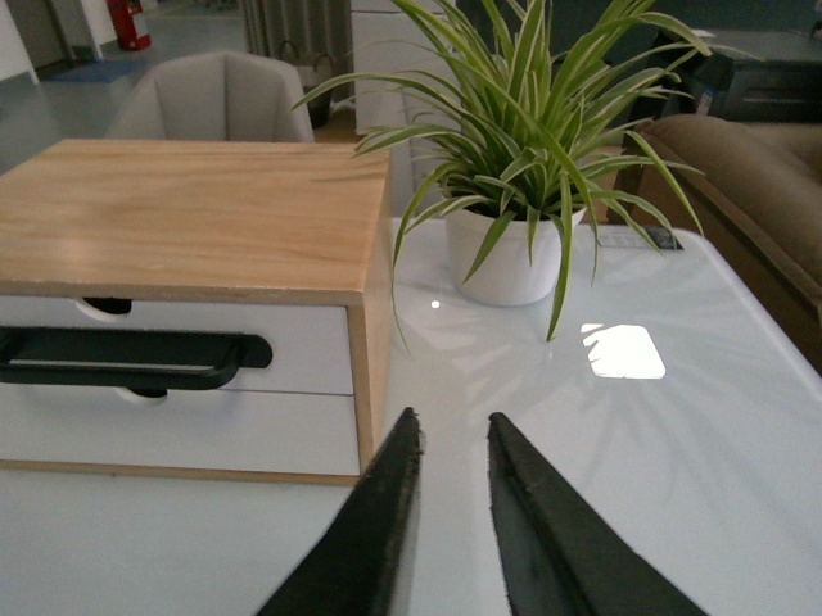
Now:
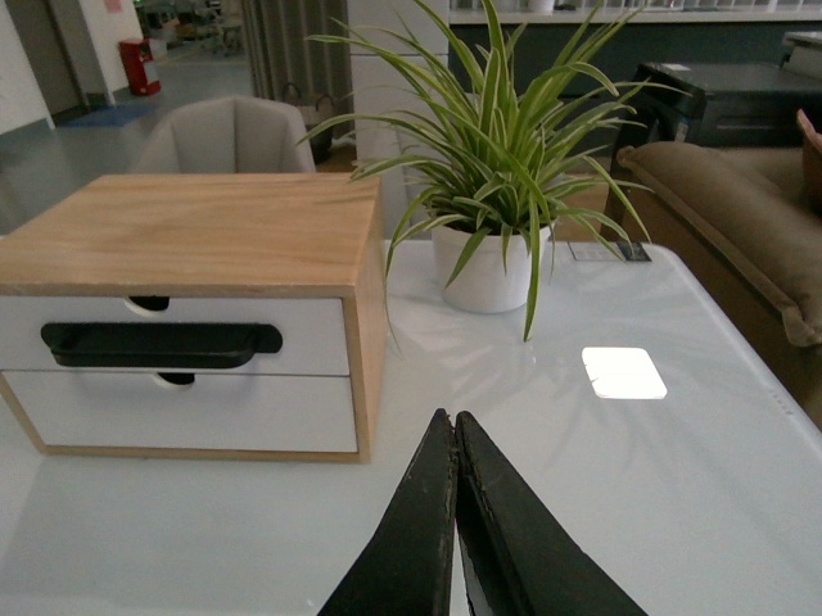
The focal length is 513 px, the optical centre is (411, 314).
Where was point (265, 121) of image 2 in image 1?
[259, 81]
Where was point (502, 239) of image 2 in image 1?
[529, 225]
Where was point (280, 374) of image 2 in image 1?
[270, 390]
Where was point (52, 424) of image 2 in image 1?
[0, 438]
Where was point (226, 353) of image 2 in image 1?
[204, 369]
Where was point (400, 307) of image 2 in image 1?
[407, 297]
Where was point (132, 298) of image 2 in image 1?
[86, 299]
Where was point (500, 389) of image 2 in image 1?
[521, 397]
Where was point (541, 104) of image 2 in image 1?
[583, 67]
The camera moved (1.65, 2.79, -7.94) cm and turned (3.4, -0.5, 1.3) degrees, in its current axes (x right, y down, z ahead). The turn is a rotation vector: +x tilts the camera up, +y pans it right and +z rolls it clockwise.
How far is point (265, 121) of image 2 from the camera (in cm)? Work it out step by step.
Match in image 1: (259, 81)
Lens distortion: small
Without the rotation = (259, 81) rotated by (-3.4, 0.5, -1.3) degrees = (263, 121)
Shift in x = 263 - 265 = -2 px, too small to triangulate
Depth ≈ 118.4 cm
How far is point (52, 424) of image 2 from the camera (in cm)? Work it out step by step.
Match in image 1: (0, 438)
Lens distortion: small
Without the rotation = (0, 438) rotated by (-3.4, 0.5, -1.3) degrees = (4, 479)
Shift in y = 479 - 424 = 55 px
Pixels from centre = 479 - 314 = 165 px
Depth = (focal length × move down - pixels from centre × move ahead) / shift = (513 × 2.79 - 165 × (-7.94)) / 55 = (1431.27 - (-1310.1)) / 55 = 2741.37 / 55 = 49.8 cm
